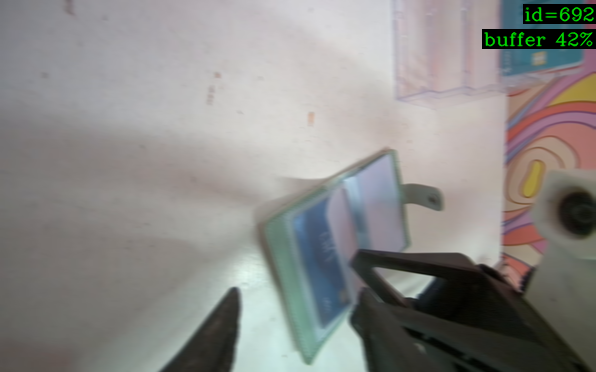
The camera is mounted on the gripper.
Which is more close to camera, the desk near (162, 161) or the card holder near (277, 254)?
The desk

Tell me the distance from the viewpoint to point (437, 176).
Around 28.8 centimeters

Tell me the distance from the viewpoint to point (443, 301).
Around 14.3 centimeters

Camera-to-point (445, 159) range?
Around 30.4 centimeters

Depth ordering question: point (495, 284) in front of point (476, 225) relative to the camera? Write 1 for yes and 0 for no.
1

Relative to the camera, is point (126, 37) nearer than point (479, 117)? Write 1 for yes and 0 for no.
1

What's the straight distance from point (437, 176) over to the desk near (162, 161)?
Around 31.8 centimeters

